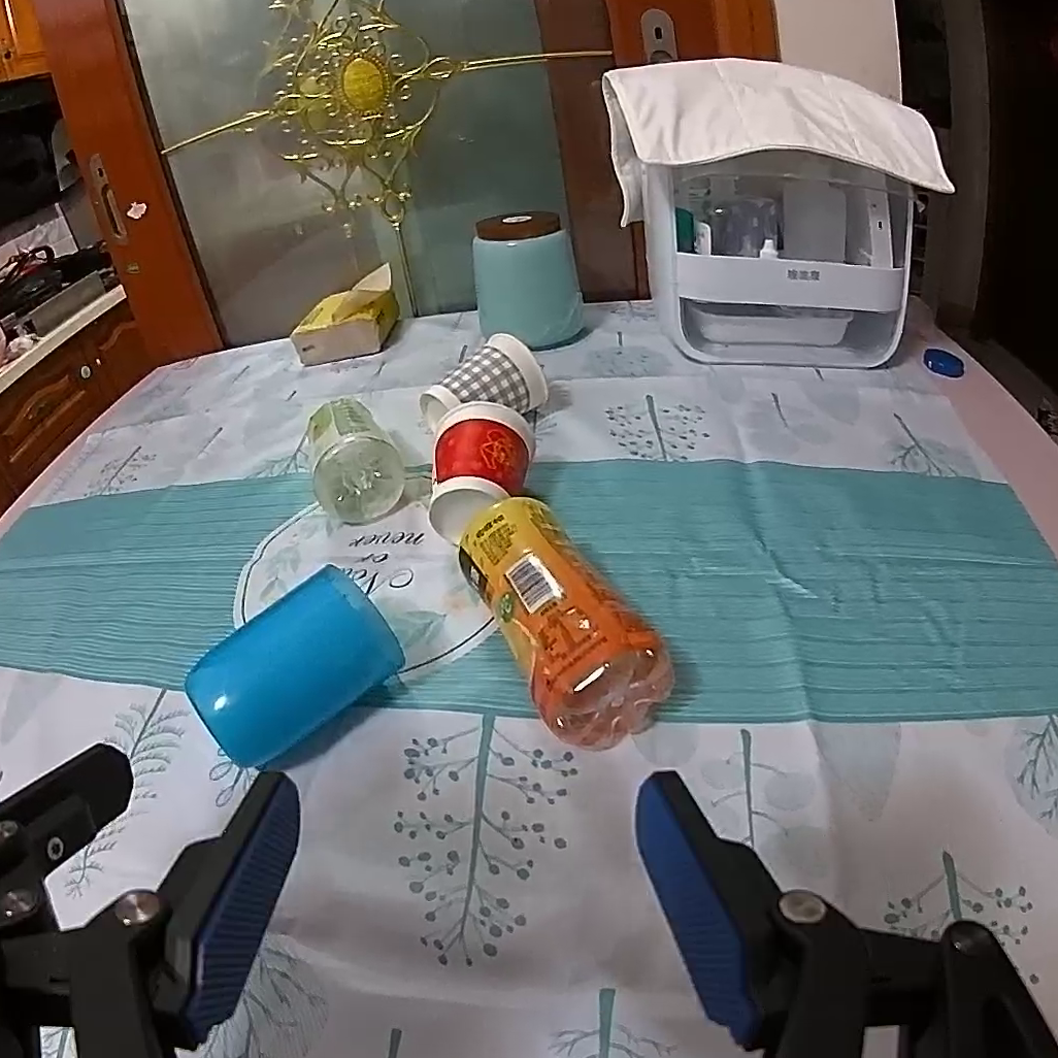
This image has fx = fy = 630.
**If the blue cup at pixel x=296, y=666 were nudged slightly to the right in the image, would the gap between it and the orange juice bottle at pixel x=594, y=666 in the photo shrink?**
Yes.

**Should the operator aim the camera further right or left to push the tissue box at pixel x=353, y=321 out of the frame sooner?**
Right.

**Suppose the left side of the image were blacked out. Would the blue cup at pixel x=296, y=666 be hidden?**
Yes.

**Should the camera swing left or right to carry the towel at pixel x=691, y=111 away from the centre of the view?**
Left.

